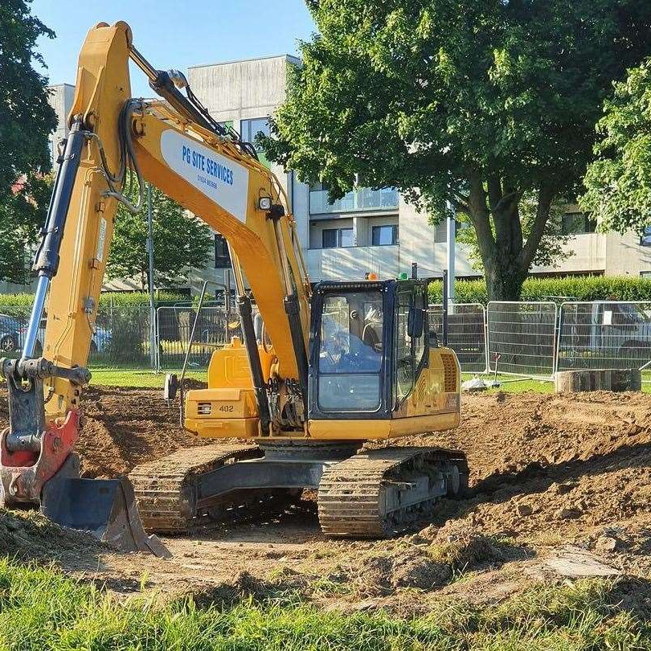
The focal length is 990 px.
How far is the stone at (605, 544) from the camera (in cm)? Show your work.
Opposite edges: (595, 543), (617, 543)
Physical size: about 14.6 cm
Size in the image = 617 - 595 = 22 px
Depth = focal length * physical size / size in the image = 990 * 14.6 / 22 = 657.0 cm
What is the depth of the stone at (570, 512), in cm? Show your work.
Opposite edges: (555, 515), (582, 511)
Physical size: about 26.0 cm
Size in the image = sqrt((582 - 555)^2 + (515 - 511)^2) = 27 px
Depth = focal length * physical size / size in the image = 990 * 26.0 / 27 = 953.3 cm
